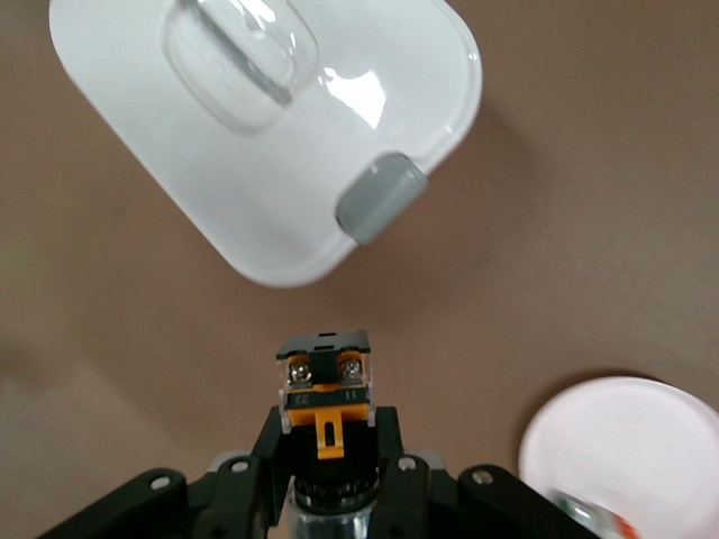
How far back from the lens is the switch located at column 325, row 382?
about 12.9 cm

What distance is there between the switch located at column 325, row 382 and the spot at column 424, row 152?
about 20.2 cm

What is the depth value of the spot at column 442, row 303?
about 44.5 cm

